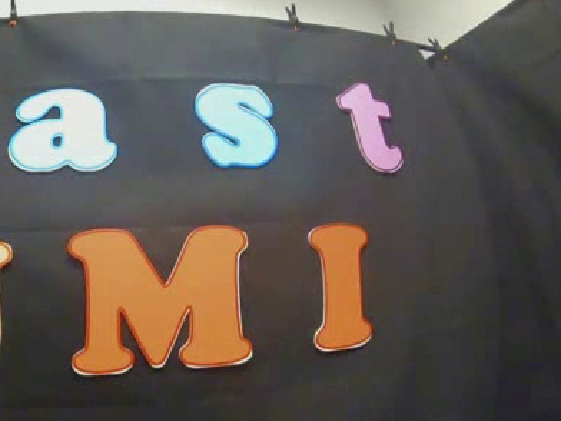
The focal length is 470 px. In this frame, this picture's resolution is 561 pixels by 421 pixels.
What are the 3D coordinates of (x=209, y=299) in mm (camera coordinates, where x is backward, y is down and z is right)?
(-859, 193, -133)

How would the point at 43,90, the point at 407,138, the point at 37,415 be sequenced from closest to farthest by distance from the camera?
the point at 37,415, the point at 43,90, the point at 407,138

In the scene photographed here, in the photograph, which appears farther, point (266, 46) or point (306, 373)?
point (266, 46)

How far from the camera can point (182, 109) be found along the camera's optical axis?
98.8 centimetres

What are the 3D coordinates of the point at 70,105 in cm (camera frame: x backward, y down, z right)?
(-90.2, -27.2, -43.3)

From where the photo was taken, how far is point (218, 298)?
2.844 ft

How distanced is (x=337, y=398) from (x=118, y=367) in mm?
477

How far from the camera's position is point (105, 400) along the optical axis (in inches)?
28.83

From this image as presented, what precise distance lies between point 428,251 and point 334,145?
365 mm

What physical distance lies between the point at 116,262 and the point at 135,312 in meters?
0.11

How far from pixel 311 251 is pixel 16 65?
81.7cm

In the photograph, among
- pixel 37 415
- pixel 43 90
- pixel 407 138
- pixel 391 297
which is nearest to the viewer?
pixel 37 415

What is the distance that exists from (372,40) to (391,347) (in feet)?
3.14

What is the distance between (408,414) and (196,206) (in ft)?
2.41

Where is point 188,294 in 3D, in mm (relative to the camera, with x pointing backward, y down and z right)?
(-846, 180, -173)

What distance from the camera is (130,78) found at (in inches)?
38.51

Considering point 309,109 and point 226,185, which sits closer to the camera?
point 226,185

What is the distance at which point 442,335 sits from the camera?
1067 mm

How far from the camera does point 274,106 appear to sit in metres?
1.07

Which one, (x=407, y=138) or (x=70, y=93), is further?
(x=407, y=138)

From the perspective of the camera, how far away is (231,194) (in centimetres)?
95.0

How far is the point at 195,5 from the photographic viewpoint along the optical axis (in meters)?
1.39

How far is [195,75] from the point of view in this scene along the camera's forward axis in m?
1.04
